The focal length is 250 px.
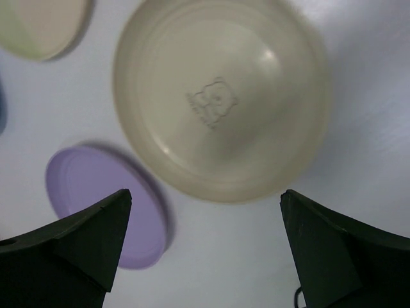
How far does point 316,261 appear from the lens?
0.101 meters

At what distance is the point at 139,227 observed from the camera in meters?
0.354

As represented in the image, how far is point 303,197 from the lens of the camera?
12.4cm

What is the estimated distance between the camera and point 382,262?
0.207 feet

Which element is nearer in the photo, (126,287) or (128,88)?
(128,88)

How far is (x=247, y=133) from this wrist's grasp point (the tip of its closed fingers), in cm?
10.6

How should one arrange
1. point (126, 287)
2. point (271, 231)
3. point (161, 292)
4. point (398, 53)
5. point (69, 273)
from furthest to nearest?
point (126, 287)
point (161, 292)
point (271, 231)
point (398, 53)
point (69, 273)

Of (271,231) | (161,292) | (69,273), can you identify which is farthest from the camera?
(161,292)

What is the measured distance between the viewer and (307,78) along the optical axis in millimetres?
199

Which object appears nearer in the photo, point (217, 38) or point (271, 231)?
point (217, 38)

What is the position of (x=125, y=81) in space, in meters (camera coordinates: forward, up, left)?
(0.247, 0.075, 0.083)

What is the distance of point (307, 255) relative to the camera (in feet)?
0.362

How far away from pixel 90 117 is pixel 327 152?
271 mm

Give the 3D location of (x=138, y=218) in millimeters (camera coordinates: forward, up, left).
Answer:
(347, -84, 98)

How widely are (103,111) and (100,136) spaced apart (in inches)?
1.39

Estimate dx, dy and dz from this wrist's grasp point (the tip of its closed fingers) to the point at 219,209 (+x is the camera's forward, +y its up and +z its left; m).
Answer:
(0.144, -0.039, -0.014)

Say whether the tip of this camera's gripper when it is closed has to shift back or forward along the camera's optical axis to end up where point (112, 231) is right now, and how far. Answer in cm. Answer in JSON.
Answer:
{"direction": "back", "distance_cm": 3.0}

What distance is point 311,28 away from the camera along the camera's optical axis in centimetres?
18.7

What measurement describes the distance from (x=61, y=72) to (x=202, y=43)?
0.624ft

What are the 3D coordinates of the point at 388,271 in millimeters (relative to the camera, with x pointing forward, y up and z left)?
(61, -28, -44)

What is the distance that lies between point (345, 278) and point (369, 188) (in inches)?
6.70

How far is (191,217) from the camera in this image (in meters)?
0.316

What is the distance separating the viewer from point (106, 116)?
0.984ft

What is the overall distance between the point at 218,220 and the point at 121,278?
25.5 cm

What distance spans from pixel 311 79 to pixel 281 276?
0.227m

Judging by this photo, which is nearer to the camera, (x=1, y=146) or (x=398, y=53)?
(x=398, y=53)

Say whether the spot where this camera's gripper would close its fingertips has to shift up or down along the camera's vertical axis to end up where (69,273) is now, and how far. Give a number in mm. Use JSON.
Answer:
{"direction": "down", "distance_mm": 17}
